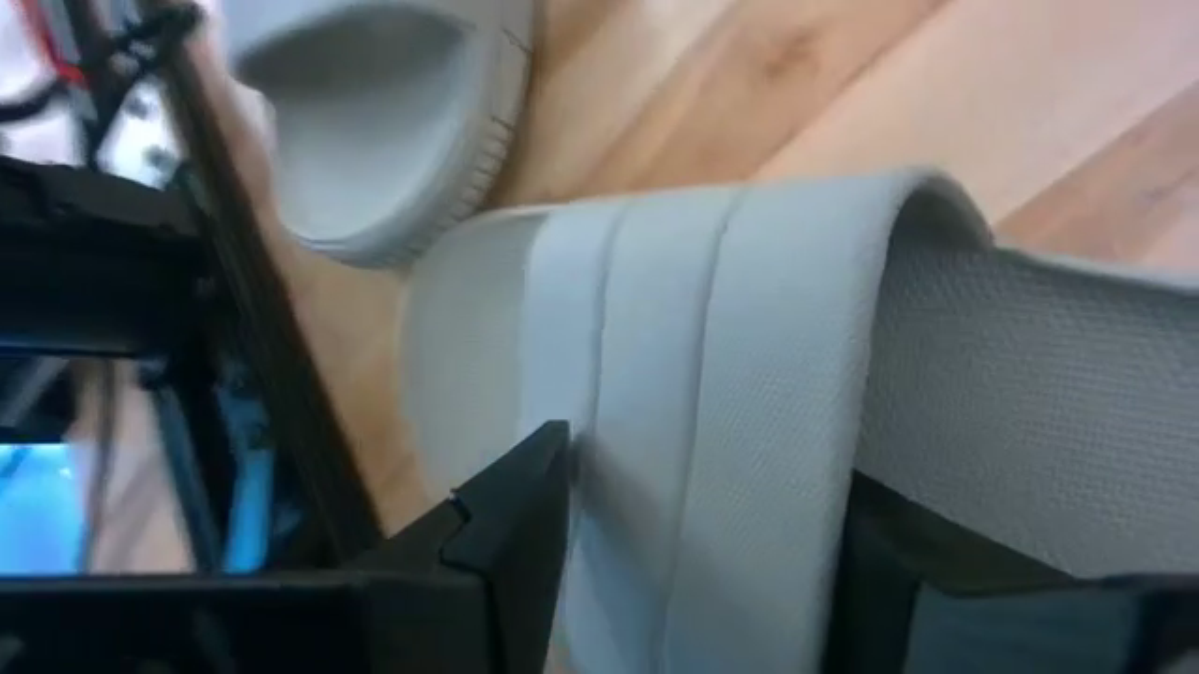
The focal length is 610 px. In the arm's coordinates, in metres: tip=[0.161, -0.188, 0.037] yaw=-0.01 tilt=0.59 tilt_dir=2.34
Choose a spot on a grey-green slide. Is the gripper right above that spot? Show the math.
Grey-green slide: at (712, 412)
Going straight down, the gripper lands at: (660, 448)
Offset right in the picture ≈ 0.016 m
Offset up in the picture ≈ 0.008 m
Picture right, in the arm's axes = (cos(yaw), sin(yaw)) = (cos(-0.01), sin(-0.01)) = (1.000, -0.010)
Picture up, in the arm's axes = (-sin(yaw), cos(yaw)) = (0.010, 1.000)
Move = offset right × picture right + offset up × picture up = 0.016 × (1.000, -0.010) + 0.008 × (0.010, 1.000) = (0.016, 0.008) m
Target = tip + move = (0.161, -0.188) + (0.016, 0.008) = (0.177, -0.180) m
Distance to move = √(0.016² + 0.008²) = 0.018 m
Lined up (within 0.02 m)? 0.018 < 0.02, so yes
